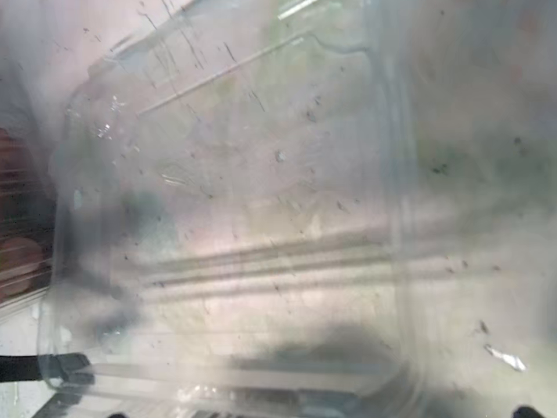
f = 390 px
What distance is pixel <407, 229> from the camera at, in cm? Around 12.9 centimetres.
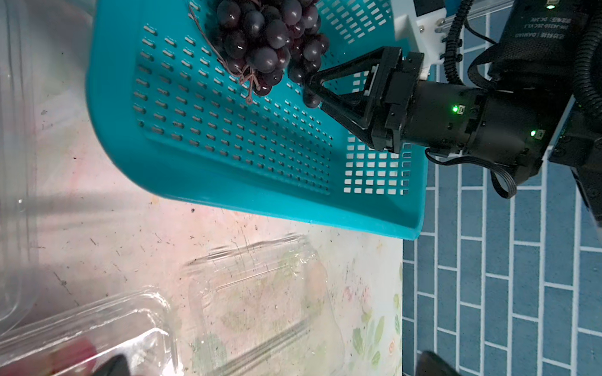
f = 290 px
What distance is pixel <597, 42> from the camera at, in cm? Around 19.9 centimetres.
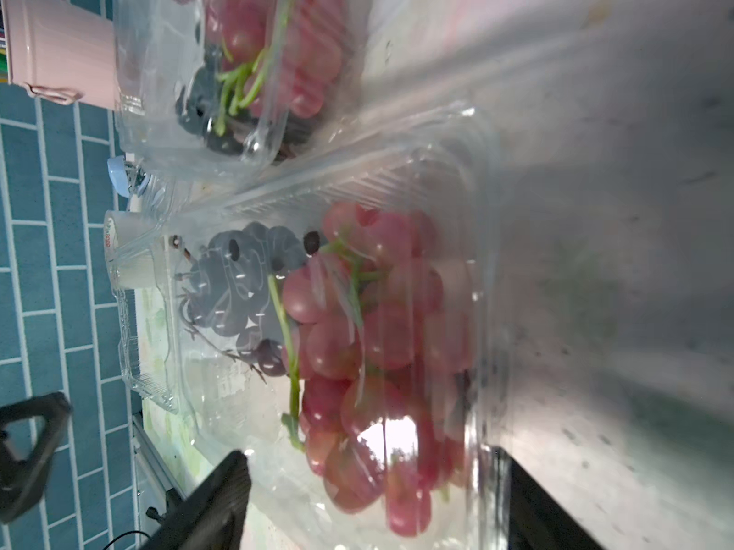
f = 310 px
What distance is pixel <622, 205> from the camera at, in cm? Around 10.2 centimetres.
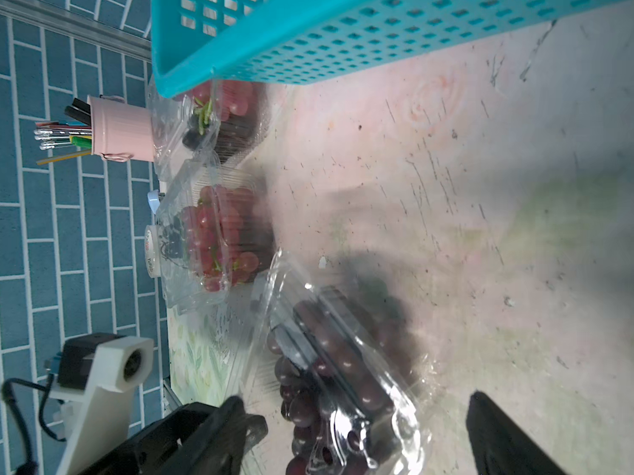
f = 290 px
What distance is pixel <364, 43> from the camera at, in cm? Around 14.1 centimetres.
